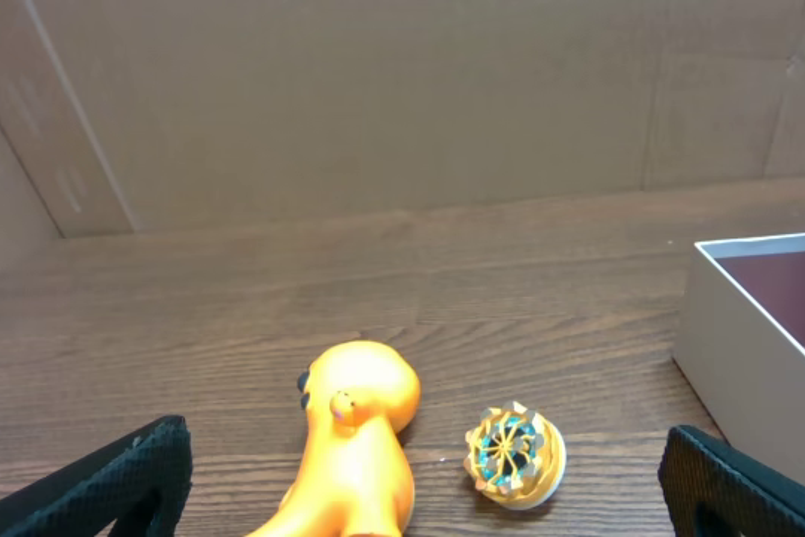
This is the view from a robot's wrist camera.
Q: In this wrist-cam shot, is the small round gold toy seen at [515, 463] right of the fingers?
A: yep
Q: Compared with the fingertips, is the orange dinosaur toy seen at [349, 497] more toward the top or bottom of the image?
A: bottom
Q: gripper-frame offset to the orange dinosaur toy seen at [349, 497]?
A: left: 3.3 cm, down: 10.3 cm, forward: 6.9 cm
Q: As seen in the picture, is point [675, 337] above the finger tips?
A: yep
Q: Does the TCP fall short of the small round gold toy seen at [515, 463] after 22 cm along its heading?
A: nope
